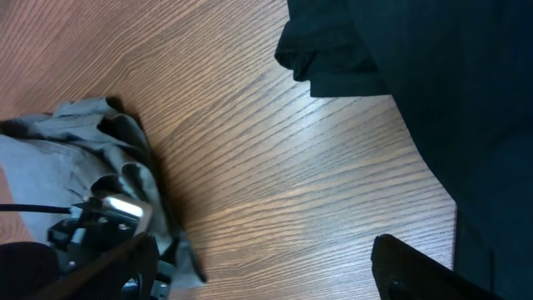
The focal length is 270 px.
1. How far back from the lens is the grey cloth at [77, 154] (millimetres)? A rough figure will do. Return JSON.
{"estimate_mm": 301}
2. How far do I shift left or right to line up with the grey cloth at [77, 154] (millimetres)? A rough figure will do. Return JSON. Use signs: + is right.
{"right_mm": -211}
